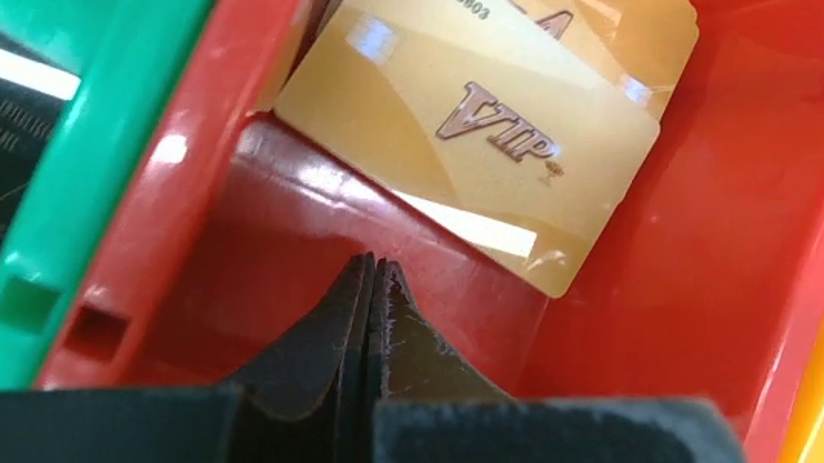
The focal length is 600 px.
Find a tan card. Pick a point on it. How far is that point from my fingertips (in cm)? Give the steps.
Where the fingertips would meet: at (374, 271), depth ≈ 14.8 cm
Tan card: at (431, 83), depth ≈ 14.1 cm
Ahead = object depth − fingertip depth = 14.1 − 14.8 = -0.7 cm
Right of the fingertips ≈ 1.4 cm
Down from the fingertips ≈ -4.5 cm
Distance = √(ahead² + right² + down²) = √((-0.7)² + 1.4² + (-4.5)²) = 4.8 cm
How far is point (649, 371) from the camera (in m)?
0.13
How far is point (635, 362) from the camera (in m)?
0.14
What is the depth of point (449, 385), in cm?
7.6
